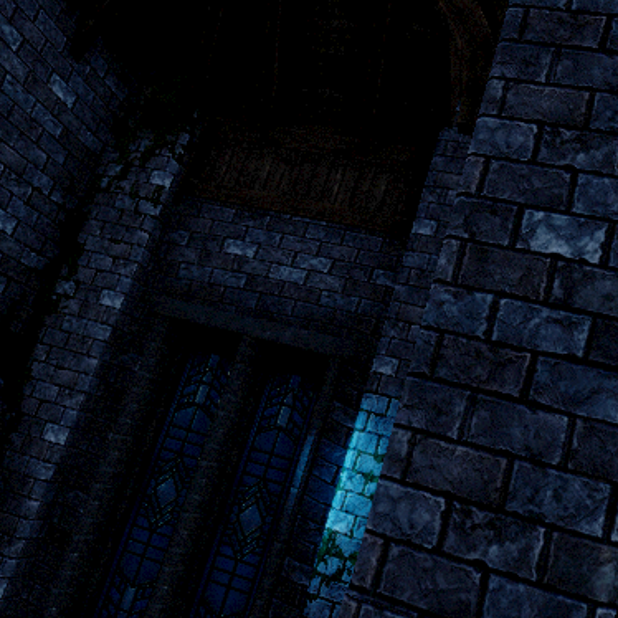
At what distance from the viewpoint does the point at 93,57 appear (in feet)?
21.6

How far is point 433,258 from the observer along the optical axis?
5.21m

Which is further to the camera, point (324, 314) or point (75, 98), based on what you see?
point (75, 98)

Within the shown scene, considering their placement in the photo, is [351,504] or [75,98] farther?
[75,98]

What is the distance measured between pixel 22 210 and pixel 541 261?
18.7ft

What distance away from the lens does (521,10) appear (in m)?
2.28

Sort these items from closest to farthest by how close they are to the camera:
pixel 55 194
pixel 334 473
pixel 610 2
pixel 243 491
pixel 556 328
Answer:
pixel 556 328
pixel 610 2
pixel 334 473
pixel 243 491
pixel 55 194

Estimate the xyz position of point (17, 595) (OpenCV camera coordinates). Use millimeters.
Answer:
(-2830, 2860, 5407)

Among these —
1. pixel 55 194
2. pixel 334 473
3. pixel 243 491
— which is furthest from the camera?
pixel 55 194

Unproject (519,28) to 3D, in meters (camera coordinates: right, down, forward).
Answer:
(0.90, -1.17, 2.25)

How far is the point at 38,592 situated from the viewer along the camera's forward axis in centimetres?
540

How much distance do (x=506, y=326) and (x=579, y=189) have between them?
2.01 ft

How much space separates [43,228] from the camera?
6359 mm

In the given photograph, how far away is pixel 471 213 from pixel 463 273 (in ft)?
0.82

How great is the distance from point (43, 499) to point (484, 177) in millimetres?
5361

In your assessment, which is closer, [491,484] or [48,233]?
[491,484]

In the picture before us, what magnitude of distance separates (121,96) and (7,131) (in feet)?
5.45

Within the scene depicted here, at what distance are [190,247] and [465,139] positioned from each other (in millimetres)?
3257

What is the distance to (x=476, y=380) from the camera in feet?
5.86

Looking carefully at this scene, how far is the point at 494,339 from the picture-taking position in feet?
5.96

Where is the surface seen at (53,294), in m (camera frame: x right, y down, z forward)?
(-2.72, -0.11, 6.25)

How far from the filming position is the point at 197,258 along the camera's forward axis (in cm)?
628

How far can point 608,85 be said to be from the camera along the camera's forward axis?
205cm
